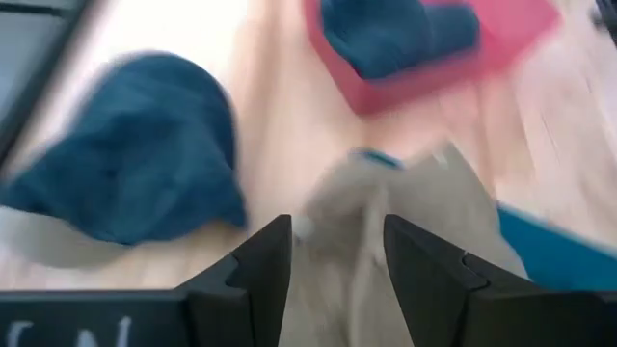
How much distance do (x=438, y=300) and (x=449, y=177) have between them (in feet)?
0.463

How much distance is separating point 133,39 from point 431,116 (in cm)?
40.5

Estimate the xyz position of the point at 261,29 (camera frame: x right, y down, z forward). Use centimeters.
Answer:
(-6.8, -20.3, 42.8)

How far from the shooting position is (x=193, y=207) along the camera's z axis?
25.9 cm

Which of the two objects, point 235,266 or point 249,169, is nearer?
point 235,266

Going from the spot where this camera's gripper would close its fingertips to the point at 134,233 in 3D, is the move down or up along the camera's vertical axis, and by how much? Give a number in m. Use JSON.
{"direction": "down", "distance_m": 0.029}

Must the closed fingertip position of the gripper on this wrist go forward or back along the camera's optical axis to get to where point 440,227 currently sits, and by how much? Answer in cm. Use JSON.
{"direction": "forward", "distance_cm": 8.1}

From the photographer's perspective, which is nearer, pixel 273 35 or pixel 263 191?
pixel 263 191

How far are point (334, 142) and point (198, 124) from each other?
0.479ft

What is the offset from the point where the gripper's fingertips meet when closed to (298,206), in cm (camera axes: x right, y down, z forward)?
(-2.3, 1.2, 21.1)

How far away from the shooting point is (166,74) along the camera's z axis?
30.9cm

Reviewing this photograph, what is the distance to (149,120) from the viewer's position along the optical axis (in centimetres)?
27.8

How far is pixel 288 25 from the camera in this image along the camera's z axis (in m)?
0.432

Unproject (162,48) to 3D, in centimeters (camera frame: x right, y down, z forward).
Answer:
(-19.8, -17.0, 41.3)

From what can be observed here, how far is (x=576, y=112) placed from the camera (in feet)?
1.221

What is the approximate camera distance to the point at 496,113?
371 millimetres

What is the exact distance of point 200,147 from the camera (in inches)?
10.76

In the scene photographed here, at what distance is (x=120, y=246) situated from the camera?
0.305 m

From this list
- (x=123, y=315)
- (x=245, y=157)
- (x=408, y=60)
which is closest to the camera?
(x=123, y=315)

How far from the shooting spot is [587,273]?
26.1cm

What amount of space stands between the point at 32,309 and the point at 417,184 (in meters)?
0.188

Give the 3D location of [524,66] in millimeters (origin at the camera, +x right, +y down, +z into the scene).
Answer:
(279, -144, 403)

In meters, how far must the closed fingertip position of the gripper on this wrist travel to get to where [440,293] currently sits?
0.045

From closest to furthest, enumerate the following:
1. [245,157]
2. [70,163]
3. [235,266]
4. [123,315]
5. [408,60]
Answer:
1. [123,315]
2. [235,266]
3. [70,163]
4. [408,60]
5. [245,157]

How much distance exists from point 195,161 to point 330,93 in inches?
7.49

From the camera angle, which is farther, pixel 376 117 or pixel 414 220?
pixel 376 117
